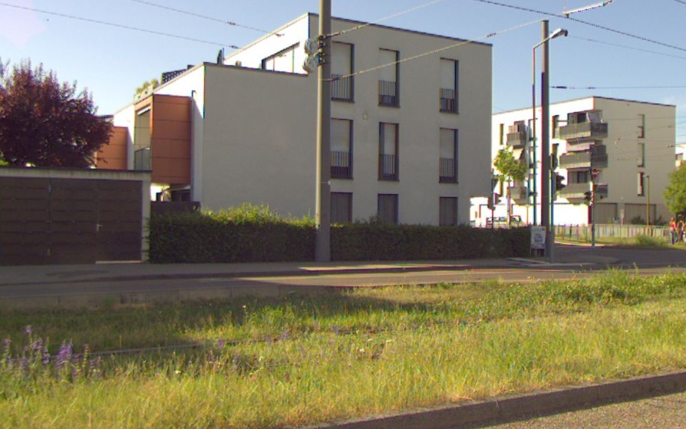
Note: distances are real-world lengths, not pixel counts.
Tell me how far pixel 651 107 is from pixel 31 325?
7999 cm

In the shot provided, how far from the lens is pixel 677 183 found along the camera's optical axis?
66452 millimetres

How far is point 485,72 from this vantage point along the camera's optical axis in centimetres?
3394

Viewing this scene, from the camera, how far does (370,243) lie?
26.0m

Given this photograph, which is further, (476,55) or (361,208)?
(476,55)

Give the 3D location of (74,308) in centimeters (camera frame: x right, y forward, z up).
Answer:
(-400, 1125, -134)

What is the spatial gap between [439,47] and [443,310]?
22908 mm

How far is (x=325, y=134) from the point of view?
2948cm

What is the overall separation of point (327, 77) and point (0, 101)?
39.2 feet

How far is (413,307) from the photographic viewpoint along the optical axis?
1153 cm

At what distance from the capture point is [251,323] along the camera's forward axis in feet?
32.0

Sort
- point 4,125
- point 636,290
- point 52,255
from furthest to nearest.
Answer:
point 4,125
point 52,255
point 636,290

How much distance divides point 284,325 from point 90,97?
21.4 metres

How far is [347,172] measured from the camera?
100.0 feet

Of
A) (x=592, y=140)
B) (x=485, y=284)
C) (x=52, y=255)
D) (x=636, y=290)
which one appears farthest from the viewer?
(x=592, y=140)

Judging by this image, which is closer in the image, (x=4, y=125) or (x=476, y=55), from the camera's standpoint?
(x=4, y=125)

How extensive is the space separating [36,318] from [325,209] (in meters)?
15.6

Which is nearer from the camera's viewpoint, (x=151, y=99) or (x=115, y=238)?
(x=115, y=238)

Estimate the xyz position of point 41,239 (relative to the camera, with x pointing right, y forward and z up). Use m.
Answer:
(-8.26, 20.67, -0.65)

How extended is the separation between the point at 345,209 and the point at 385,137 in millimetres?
3476

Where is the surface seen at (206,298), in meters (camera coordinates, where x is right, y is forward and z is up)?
(-2.32, 12.86, -1.38)

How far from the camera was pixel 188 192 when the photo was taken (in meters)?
27.4

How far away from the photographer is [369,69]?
100 ft
